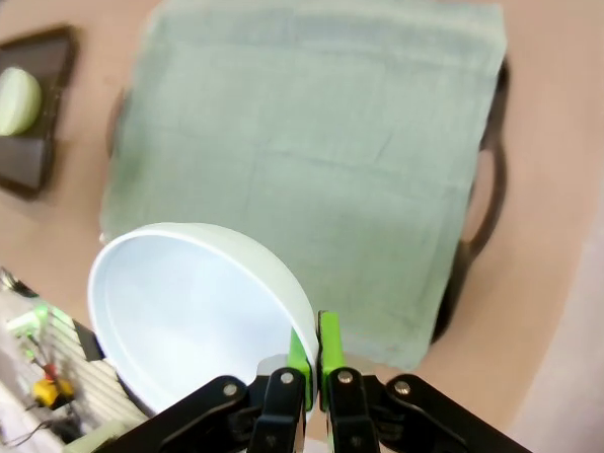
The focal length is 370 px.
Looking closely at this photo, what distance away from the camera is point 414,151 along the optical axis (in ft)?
1.026

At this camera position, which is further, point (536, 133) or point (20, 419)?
point (20, 419)

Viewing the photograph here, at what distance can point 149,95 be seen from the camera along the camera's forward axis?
0.384 m

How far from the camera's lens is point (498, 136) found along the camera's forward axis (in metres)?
0.275

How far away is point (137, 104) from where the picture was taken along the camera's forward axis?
1.253 ft

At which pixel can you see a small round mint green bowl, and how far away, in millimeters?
(15,99), 425 millimeters

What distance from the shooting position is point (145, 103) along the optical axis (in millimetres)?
384

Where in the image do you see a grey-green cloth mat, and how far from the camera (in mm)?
[317,138], 341 mm

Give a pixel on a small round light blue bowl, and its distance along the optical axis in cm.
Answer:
(186, 301), 15.7 cm

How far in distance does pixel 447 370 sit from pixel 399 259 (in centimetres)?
12.5

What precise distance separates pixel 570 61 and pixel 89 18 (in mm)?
633

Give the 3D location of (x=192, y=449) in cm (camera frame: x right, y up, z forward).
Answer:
(-3.0, -6.0, 8.5)

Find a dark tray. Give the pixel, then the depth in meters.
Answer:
(484, 189), 0.297 meters

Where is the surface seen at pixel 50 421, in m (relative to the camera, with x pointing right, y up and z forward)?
(-0.698, -0.525, 0.739)

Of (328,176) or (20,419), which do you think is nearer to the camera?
(328,176)

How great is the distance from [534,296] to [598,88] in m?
0.218

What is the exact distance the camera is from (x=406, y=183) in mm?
317

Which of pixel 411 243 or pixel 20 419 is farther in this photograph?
pixel 20 419

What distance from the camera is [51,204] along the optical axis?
0.481 m

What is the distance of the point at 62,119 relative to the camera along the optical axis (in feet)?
1.516

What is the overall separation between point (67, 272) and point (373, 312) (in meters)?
0.450
